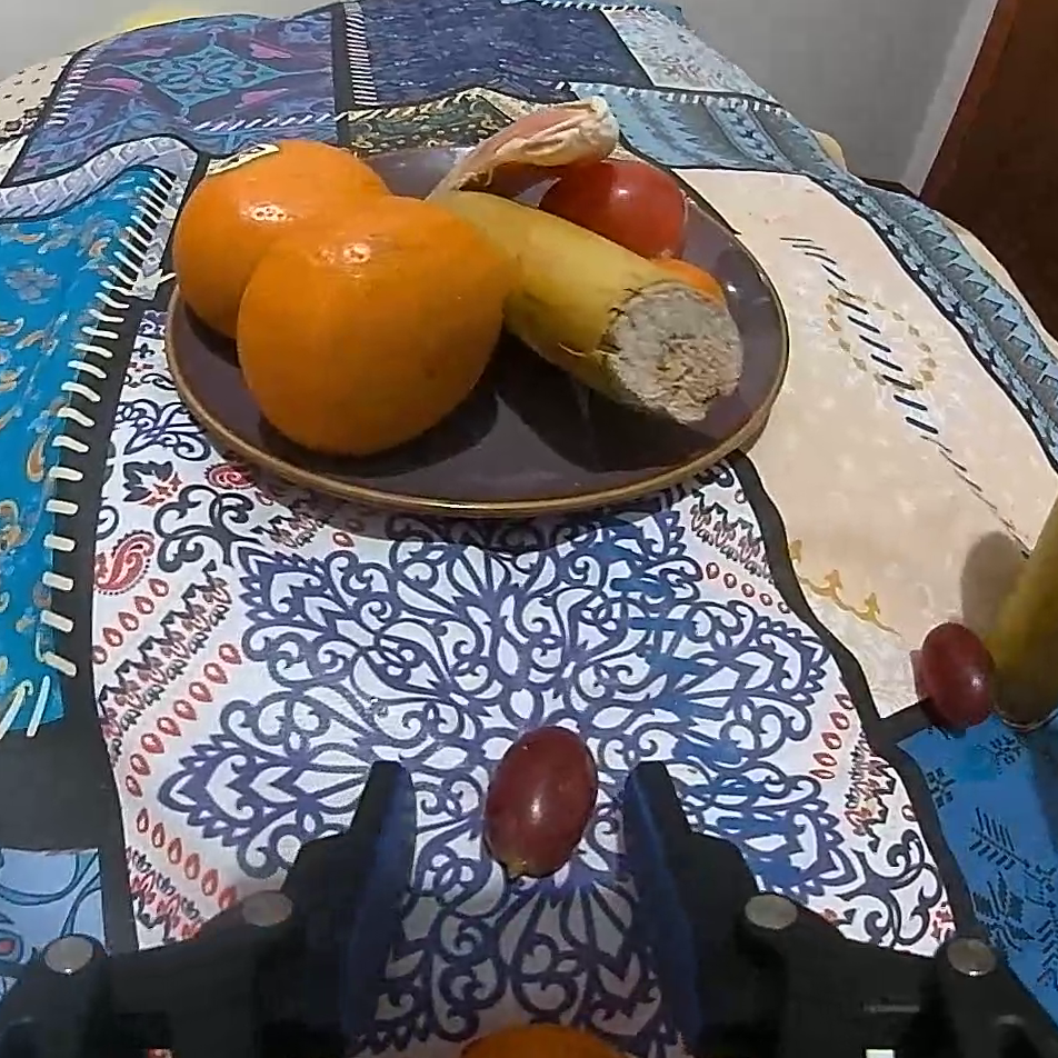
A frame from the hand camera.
Is the red grape too wide for the fingers, given they open to 3.7 centimeters?
[A] Yes [B] No
B
Taking the red grape as the starting point, is the brown plate at (521, 492) up or down in the frame?
[A] down [B] up
B
Moving the red grape toward the tomato at (621, 203): up or down, as seen in the picture?
[A] up [B] down
A
The tomato at (621, 203) stays put; to reach it, must the red grape move farther from the camera or closer to it?
[A] closer [B] farther
B
